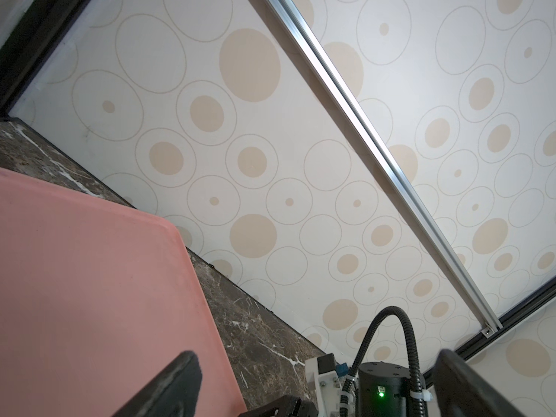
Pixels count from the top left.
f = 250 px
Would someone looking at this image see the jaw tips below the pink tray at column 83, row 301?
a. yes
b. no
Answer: a
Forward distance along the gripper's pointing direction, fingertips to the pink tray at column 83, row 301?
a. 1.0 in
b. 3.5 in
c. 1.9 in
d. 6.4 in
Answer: d
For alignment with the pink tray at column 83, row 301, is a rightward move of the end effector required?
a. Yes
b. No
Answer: b
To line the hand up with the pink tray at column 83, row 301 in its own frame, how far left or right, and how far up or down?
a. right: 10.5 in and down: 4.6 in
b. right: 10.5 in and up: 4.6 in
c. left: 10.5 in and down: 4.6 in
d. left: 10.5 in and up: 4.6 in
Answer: c
